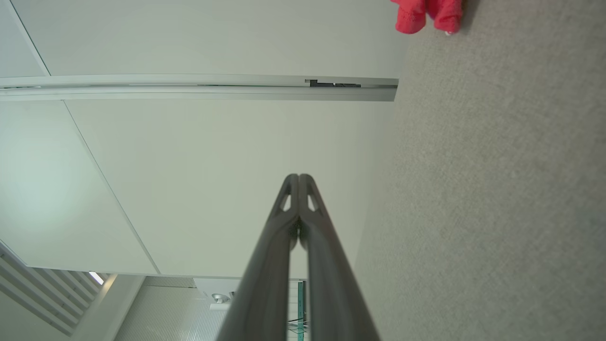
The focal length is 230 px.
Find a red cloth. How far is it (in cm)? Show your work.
Location: (407, 25)
Opposite edges: (397, 17), (460, 17)
Size in pixels = 460 - 397 = 63 px
Physical size ≈ 5.1 cm
Depth = focal length · physical size / size in pixels = 230 · 5.1 / 63 = 18.6 cm
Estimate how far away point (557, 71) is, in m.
0.119
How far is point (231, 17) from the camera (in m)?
0.559
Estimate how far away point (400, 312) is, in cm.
31.2
